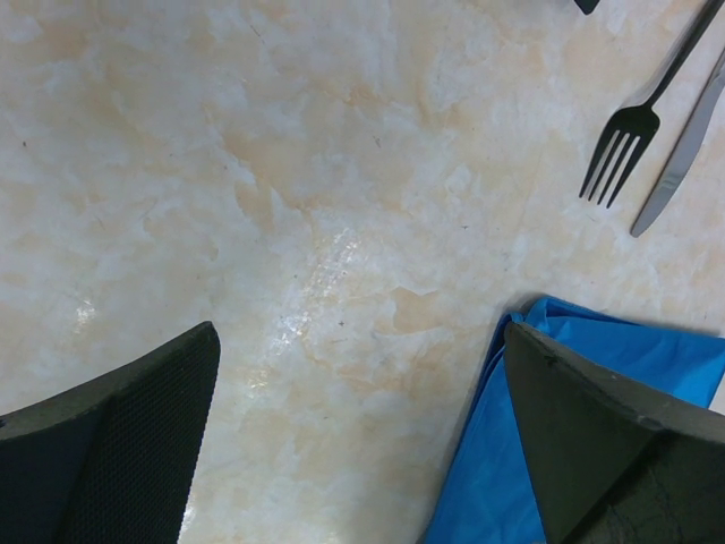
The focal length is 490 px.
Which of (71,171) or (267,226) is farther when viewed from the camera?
(267,226)

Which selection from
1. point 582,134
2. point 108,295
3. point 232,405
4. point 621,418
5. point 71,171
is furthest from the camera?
point 582,134

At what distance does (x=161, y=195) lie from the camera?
0.711ft

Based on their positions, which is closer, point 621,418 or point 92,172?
point 621,418

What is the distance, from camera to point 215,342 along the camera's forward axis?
14.7 centimetres

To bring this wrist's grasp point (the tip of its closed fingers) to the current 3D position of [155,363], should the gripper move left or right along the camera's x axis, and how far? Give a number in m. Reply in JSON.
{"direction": "left", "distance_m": 0.046}

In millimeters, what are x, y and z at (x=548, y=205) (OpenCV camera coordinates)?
(115, -41, 302)

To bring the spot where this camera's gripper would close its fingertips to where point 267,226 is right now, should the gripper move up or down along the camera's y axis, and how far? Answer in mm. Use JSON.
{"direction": "up", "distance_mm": 42}

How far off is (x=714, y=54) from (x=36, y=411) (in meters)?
0.40

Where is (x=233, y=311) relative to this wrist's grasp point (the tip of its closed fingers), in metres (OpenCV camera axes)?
(-0.065, 0.000, 0.098)

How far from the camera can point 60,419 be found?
0.08m

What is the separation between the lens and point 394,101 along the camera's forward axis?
243mm

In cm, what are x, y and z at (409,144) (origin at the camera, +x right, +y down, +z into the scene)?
(2.4, -6.6, 25.4)

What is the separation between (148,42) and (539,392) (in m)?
0.19

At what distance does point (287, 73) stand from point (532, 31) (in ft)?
0.45

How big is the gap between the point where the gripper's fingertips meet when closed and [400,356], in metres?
0.15

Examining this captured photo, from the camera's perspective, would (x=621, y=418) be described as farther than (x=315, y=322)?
No

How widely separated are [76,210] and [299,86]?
0.11 metres

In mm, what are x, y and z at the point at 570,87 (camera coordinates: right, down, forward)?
(119, -106, 280)

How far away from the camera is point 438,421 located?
32.7cm

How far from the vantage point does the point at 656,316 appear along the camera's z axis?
38.0 cm

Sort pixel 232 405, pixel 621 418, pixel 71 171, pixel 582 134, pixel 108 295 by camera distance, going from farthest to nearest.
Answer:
pixel 582 134 > pixel 232 405 > pixel 108 295 > pixel 71 171 > pixel 621 418

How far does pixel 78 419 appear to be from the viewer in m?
0.08

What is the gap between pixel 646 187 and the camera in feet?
1.08

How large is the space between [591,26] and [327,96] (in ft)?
0.53

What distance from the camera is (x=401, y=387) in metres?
0.30

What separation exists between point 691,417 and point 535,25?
0.24 m
